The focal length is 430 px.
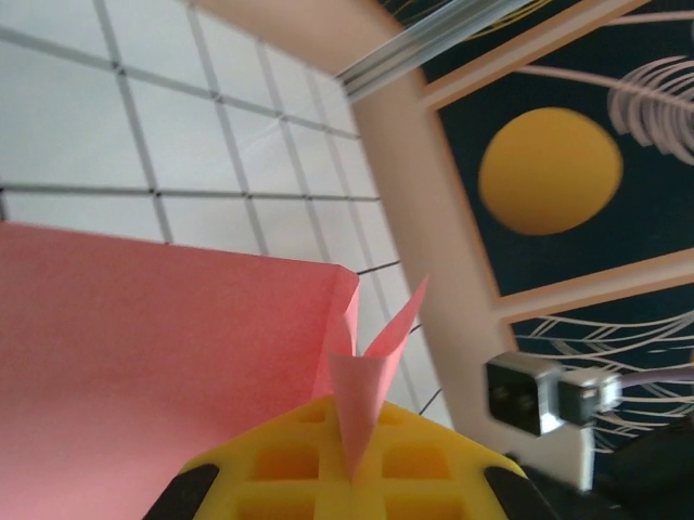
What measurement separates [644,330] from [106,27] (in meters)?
0.690

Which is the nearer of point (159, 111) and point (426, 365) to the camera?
point (159, 111)

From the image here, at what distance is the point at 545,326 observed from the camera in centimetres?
62.7

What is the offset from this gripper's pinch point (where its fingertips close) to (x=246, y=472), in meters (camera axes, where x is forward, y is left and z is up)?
(-0.031, 0.016, 0.003)

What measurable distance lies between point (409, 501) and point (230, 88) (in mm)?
443

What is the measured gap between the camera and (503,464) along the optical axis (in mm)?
64

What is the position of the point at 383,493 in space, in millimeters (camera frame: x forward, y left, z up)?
(58, -5, -31)

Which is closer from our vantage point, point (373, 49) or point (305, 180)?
point (305, 180)

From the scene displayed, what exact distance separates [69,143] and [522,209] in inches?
22.14

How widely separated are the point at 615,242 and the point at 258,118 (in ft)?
1.608

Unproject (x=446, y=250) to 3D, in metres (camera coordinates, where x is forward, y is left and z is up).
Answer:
(0.682, -0.161, 0.019)

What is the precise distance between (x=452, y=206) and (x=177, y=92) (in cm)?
44.2

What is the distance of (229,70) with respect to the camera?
436 millimetres

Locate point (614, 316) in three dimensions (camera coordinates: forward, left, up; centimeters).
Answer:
(58.6, -37.1, -7.5)

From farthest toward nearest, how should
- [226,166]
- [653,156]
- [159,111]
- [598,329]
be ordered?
[598,329] > [653,156] > [226,166] > [159,111]

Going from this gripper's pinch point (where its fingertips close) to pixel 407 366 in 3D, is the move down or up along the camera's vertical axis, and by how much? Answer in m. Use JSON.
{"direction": "down", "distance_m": 0.105}

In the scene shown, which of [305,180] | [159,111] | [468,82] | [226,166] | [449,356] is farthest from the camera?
[449,356]

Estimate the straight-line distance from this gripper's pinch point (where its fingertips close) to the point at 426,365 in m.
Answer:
0.554

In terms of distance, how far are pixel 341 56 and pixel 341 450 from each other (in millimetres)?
670

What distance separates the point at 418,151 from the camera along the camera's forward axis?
68.9 centimetres

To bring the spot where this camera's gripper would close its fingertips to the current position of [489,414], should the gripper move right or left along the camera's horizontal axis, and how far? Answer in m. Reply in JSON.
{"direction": "right", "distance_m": 0.092}

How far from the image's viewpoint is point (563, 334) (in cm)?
61.8

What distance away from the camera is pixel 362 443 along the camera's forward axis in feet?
0.230

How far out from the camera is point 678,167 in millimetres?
536

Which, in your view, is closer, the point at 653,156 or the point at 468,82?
the point at 653,156

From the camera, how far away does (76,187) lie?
0.877ft

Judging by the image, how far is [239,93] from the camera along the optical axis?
0.438m
